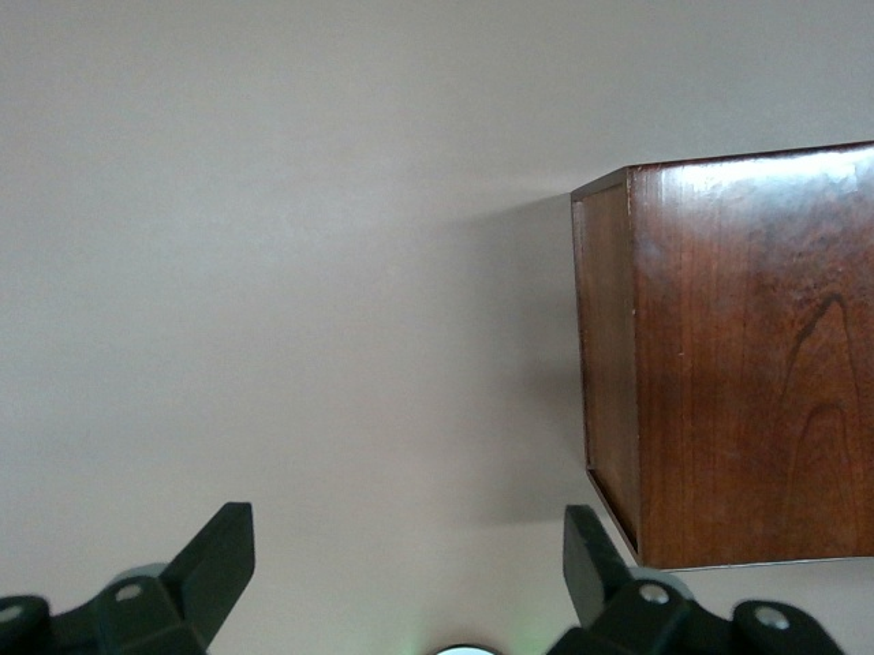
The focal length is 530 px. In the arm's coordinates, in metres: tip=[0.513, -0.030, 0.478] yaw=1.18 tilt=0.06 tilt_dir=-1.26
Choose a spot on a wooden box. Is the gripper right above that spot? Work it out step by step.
Wooden box: pixel (727, 266)
Going straight down, the gripper lands at: (450, 335)
Gap right in the picture ~ 0.224 m
Gap up in the picture ~ 0.077 m
Picture right, in the arm's axes = (cos(yaw), sin(yaw)) = (cos(1.18), sin(1.18)) = (0.381, 0.925)
Picture up, in the arm's axes = (-sin(yaw), cos(yaw)) = (-0.925, 0.381)
Move = gap right * picture right + gap up * picture up = 0.224 * (0.381, 0.925) + 0.077 * (-0.925, 0.381) = (0.014, 0.237) m
New position = tip + move = (0.513, -0.030) + (0.014, 0.237) = (0.527, 0.207) m
Distance to move = sqrt(0.014**2 + 0.237**2) = 0.237 m
Lined up (within 0.02 m)? 0.237 >= 0.02, so no
